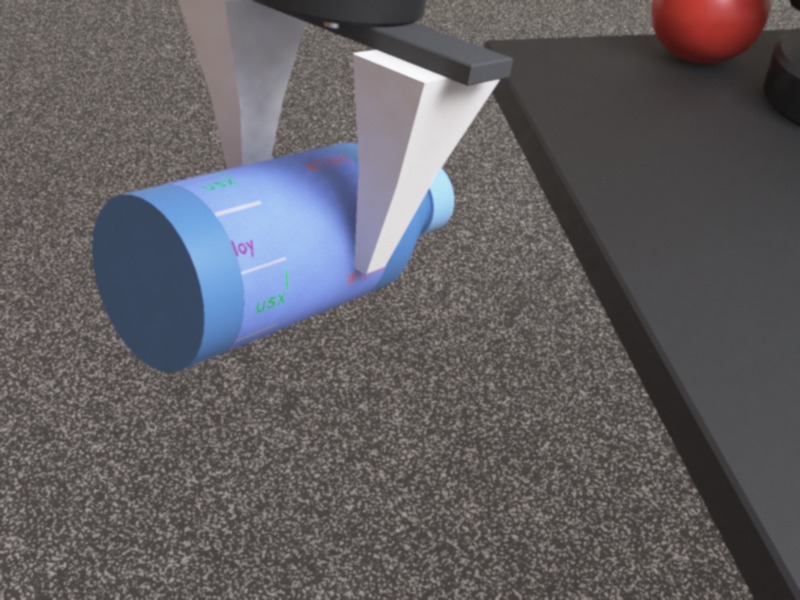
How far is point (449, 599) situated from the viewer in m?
1.412

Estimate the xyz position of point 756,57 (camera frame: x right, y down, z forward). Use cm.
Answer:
(26.9, -18.3, 70.0)

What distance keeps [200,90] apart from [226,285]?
2701mm

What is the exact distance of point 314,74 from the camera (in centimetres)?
294.9

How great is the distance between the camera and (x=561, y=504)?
5.132ft

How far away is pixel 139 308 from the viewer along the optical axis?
29.1 cm

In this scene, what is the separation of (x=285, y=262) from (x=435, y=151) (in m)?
0.058

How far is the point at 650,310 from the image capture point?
447 millimetres

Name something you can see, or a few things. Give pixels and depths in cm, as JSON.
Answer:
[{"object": "bottle", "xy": [241, 253], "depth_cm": 27.8}]

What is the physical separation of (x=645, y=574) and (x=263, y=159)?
1288mm

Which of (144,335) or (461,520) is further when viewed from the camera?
(461,520)

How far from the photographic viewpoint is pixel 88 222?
2.234 m

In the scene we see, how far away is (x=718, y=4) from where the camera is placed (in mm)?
636

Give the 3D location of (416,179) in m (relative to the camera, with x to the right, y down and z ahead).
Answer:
(0.005, -0.038, 0.292)

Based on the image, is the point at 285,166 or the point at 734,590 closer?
the point at 285,166

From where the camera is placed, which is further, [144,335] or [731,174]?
[731,174]

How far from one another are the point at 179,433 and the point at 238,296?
4.807ft

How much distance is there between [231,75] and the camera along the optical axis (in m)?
0.316
